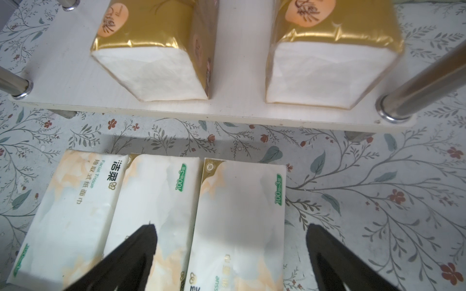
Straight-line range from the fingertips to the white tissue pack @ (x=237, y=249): 6.3 centimeters.
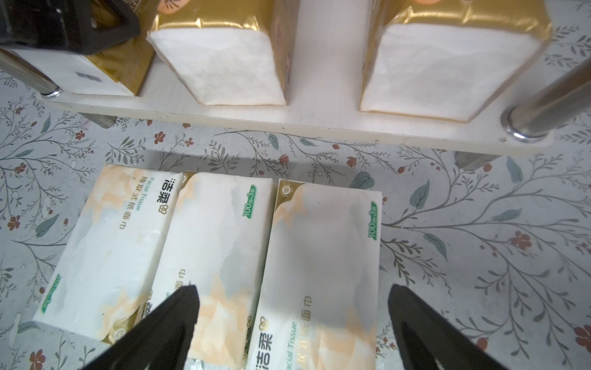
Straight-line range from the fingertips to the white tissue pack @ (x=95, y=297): 17.8 centimeters.
